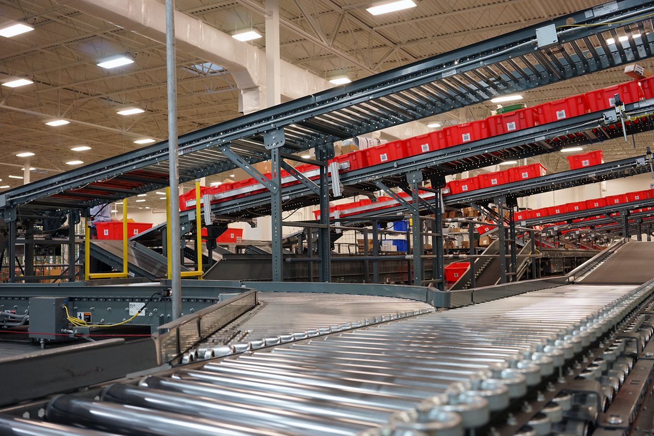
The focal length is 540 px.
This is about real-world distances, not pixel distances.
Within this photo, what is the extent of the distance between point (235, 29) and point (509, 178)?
28.3 ft

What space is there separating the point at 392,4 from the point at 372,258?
22.0ft

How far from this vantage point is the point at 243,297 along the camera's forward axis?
375 centimetres

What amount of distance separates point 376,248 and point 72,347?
7768 millimetres

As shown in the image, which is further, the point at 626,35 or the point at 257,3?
the point at 257,3

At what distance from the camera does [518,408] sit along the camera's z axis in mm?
1254

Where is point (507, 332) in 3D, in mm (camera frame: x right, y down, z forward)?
(847, 535, 2514)

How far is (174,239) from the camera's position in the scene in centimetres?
359

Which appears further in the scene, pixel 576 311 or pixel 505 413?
pixel 576 311

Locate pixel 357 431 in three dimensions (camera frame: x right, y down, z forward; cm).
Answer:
(6, 45, 114)

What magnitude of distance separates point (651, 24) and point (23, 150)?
2610 centimetres

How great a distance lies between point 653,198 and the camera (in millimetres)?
14609

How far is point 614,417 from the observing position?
134cm

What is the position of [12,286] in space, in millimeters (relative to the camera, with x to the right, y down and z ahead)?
(-4483, 980, 7645)

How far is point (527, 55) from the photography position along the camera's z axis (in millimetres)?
5977

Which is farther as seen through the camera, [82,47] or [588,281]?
[82,47]

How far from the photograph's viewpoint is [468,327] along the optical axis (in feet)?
9.19

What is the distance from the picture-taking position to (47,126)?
72.3 ft

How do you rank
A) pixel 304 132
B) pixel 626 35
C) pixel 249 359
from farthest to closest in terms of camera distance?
pixel 304 132 → pixel 626 35 → pixel 249 359

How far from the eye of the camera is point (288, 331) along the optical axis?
2.78 metres

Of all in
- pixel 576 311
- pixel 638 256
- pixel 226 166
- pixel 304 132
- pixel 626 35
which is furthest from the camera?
pixel 638 256

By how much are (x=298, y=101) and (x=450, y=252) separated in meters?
8.95

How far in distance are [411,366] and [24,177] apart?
87.8 ft
